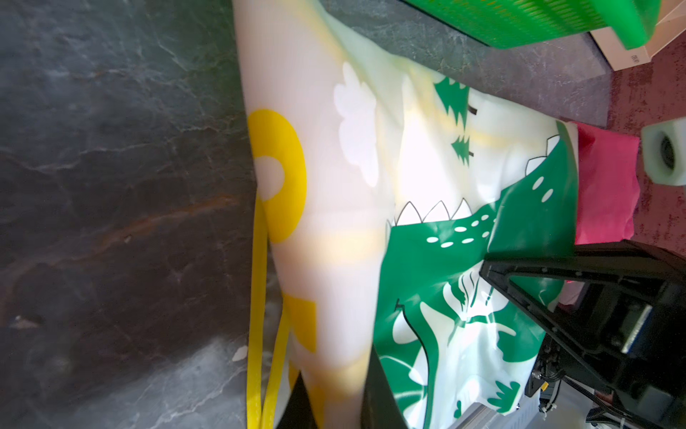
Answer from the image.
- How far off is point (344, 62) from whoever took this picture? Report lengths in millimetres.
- 62 millimetres
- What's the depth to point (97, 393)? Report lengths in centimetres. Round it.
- 10 centimetres
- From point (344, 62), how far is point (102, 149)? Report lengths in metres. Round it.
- 0.10 metres
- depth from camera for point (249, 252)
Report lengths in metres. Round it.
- 0.13 metres
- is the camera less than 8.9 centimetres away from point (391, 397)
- Yes
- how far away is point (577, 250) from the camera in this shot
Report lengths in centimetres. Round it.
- 17 centimetres
